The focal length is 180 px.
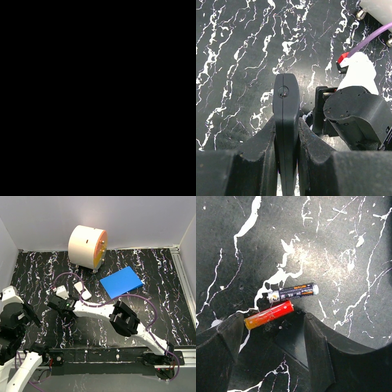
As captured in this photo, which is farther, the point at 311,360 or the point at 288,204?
the point at 288,204

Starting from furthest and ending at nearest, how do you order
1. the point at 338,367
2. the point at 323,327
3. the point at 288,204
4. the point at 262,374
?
the point at 262,374, the point at 288,204, the point at 323,327, the point at 338,367

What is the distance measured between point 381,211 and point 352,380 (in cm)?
14.5

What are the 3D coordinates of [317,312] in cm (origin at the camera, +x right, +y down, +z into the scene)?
(2.1, 1.7, 16.1)

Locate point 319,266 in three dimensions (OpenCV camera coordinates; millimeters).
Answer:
(21, -24, 154)

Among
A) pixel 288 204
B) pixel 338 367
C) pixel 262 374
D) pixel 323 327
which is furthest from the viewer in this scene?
pixel 262 374

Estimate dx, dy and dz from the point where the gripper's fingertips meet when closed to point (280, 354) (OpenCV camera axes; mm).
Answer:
(5, 37, 16)

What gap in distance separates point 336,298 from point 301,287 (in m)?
0.035

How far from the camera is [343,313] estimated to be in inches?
6.48

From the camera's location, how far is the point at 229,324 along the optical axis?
0.109 meters

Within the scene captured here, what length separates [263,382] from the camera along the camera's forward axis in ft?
0.547

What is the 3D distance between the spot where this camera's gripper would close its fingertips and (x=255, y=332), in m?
0.024

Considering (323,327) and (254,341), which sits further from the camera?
(254,341)

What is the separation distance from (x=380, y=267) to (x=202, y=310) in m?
0.159

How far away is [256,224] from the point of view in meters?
0.140

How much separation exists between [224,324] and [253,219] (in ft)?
0.279

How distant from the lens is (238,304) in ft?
0.492

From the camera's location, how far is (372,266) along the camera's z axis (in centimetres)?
16.0

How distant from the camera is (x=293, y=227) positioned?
0.476ft

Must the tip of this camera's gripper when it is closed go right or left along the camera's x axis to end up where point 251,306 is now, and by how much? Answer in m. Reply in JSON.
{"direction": "left", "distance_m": 0.019}

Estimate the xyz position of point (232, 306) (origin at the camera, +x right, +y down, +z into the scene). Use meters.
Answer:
(-0.053, 0.011, 0.150)

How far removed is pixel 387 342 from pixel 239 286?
0.150m

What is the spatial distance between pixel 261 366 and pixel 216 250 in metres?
0.111

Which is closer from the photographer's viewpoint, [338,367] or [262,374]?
[338,367]

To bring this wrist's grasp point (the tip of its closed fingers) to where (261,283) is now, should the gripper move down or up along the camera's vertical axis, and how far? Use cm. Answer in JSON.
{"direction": "up", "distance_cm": 2.8}

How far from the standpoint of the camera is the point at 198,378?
65 mm

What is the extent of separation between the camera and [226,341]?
99mm
